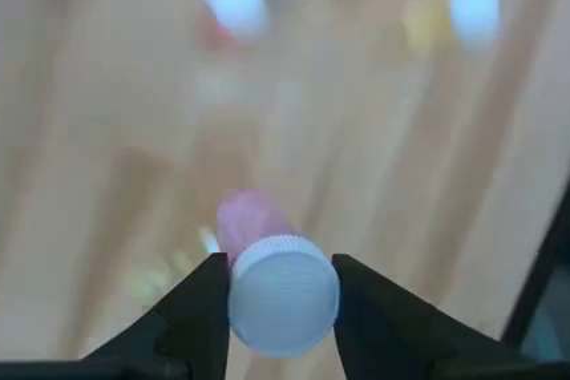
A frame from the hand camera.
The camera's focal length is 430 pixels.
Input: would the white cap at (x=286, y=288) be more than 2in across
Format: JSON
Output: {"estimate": false}
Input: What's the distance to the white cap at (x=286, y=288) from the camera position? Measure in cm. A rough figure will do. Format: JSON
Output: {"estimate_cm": 9}
